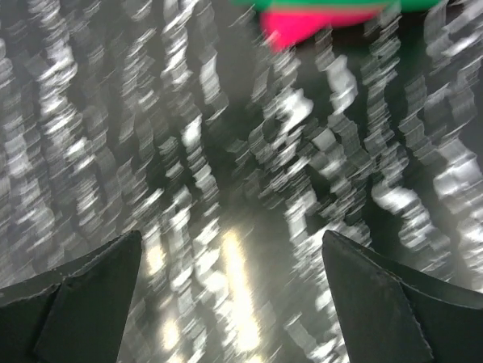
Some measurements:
the pink cloth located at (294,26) left/right of gripper: right
fingertip plane to the pink cloth (cm): 24.5
